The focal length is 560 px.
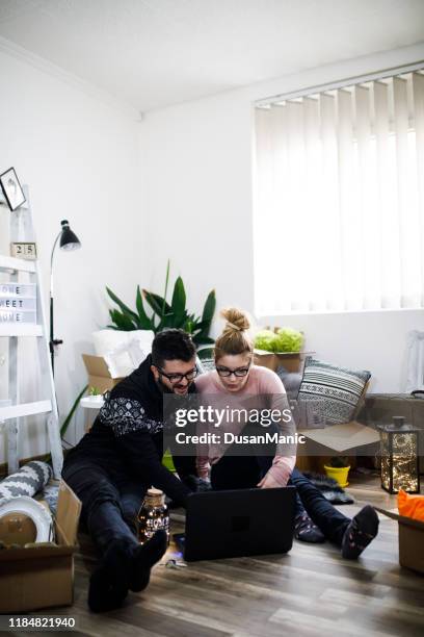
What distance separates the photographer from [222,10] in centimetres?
311

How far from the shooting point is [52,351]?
131 inches

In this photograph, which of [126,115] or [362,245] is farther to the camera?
[126,115]

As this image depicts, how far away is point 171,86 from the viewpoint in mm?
4078

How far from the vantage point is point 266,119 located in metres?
4.05

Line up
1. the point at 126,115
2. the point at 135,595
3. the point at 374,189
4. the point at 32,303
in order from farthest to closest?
1. the point at 126,115
2. the point at 374,189
3. the point at 32,303
4. the point at 135,595

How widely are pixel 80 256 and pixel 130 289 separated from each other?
0.58 m

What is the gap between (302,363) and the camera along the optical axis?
371cm

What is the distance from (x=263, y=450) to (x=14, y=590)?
895mm

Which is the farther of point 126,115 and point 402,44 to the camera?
point 126,115

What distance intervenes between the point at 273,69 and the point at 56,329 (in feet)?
7.50

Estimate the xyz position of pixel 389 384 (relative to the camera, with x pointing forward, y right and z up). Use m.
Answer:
(3.57, 1.12, -0.42)

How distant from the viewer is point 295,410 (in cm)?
313

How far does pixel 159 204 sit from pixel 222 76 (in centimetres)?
106

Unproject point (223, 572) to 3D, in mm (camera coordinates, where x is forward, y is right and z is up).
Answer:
(1696, 36, -766)

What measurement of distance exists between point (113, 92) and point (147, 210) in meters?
0.90

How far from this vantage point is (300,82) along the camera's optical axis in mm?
3887

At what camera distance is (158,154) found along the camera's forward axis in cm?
446

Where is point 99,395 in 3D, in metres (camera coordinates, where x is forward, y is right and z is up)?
(3.29, -0.66, -0.45)

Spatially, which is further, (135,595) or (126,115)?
(126,115)

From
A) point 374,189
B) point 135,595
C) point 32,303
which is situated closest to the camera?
point 135,595

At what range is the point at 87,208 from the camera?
397cm

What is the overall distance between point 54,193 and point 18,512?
96.4 inches
